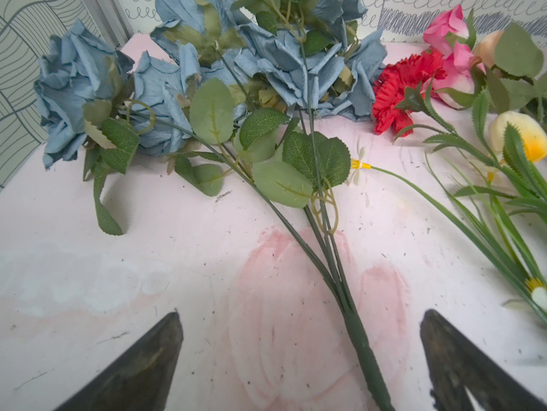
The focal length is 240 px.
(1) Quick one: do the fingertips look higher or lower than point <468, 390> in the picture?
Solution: Higher.
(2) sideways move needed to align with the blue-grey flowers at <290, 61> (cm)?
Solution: 1cm left.
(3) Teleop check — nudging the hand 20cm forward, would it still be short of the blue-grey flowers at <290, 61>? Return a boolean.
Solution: False
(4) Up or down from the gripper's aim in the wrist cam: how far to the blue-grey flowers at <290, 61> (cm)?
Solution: 8cm up.
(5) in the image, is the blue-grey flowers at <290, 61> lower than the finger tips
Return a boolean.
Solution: False.
